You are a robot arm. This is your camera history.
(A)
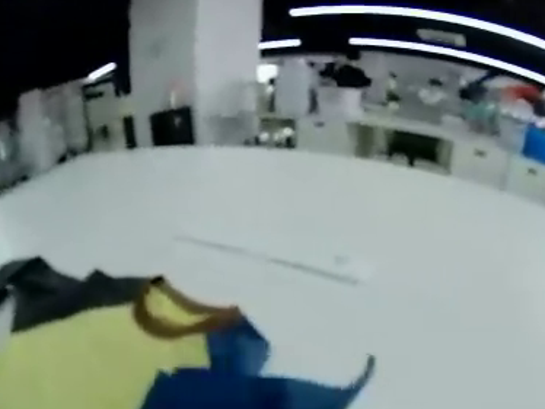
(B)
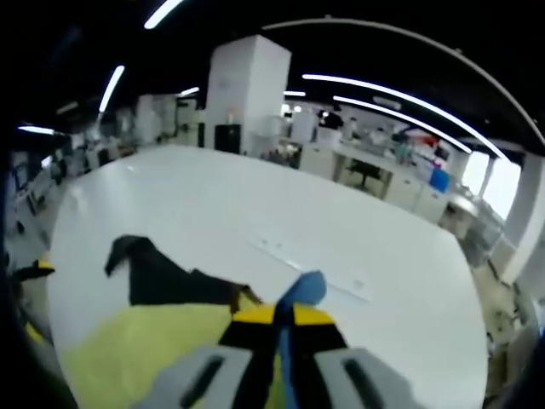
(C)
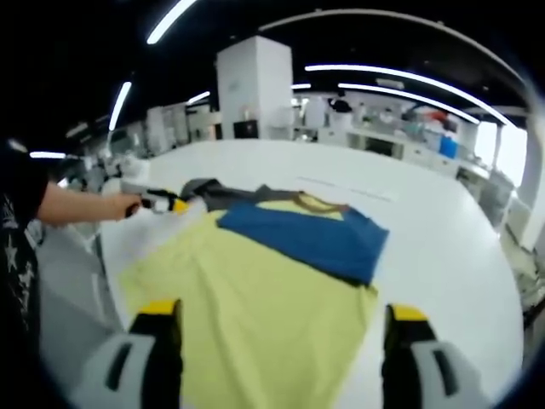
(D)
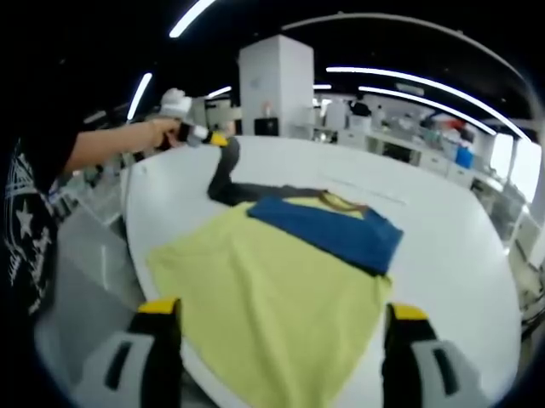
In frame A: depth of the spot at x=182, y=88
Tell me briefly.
About 105.8 in.
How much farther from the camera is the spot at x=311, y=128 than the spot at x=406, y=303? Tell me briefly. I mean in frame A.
It's 80.5 in deeper.
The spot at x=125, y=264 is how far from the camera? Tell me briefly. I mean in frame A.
Close to 16.2 in.
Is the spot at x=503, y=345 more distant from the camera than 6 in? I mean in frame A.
Yep.
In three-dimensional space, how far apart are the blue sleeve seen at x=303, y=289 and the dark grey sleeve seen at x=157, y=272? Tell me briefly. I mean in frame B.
About 12.1 in apart.
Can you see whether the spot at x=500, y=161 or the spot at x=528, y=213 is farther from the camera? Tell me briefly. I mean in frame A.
The spot at x=500, y=161 sits farther back.
